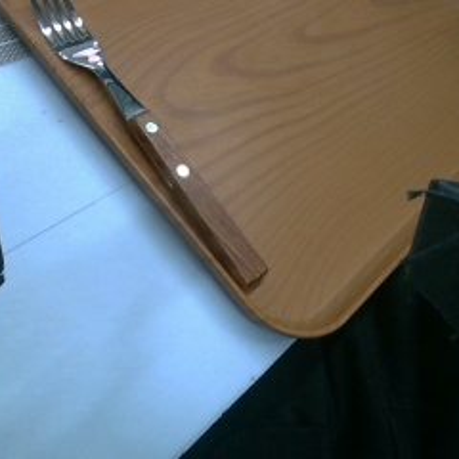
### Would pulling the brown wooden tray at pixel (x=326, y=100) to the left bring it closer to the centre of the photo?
yes

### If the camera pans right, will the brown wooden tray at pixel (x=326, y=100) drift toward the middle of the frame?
yes

